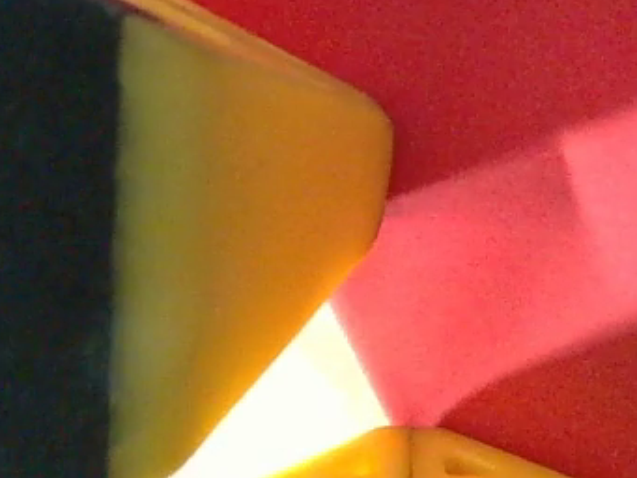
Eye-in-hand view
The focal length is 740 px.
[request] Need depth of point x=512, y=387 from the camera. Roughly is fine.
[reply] It's 0.08 m away.
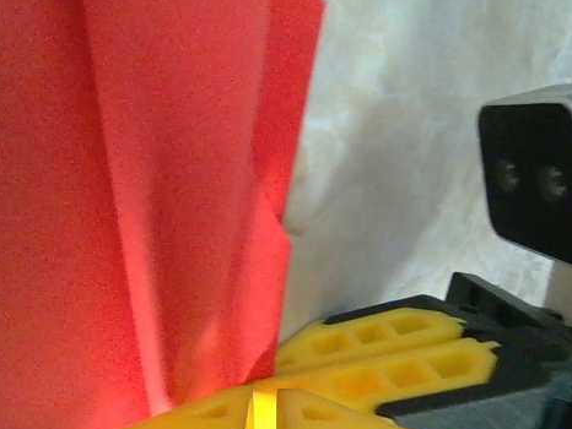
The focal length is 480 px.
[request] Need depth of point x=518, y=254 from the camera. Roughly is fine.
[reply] It's 0.36 m away.
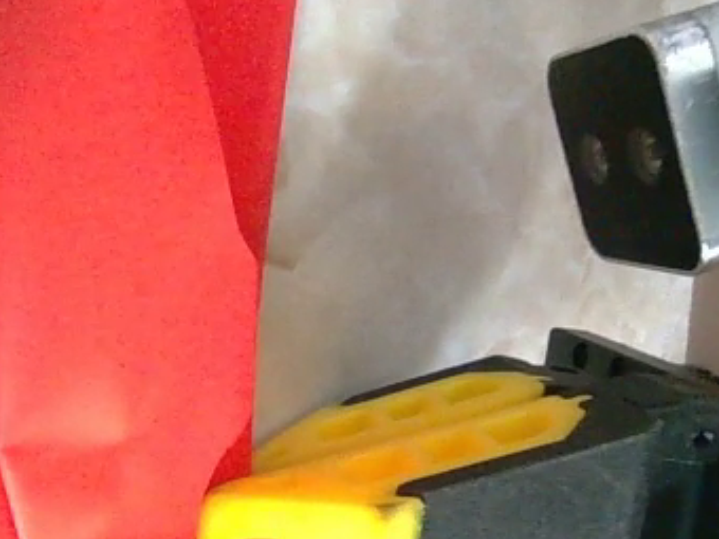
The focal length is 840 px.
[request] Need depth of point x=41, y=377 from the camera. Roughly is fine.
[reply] It's 0.11 m away.
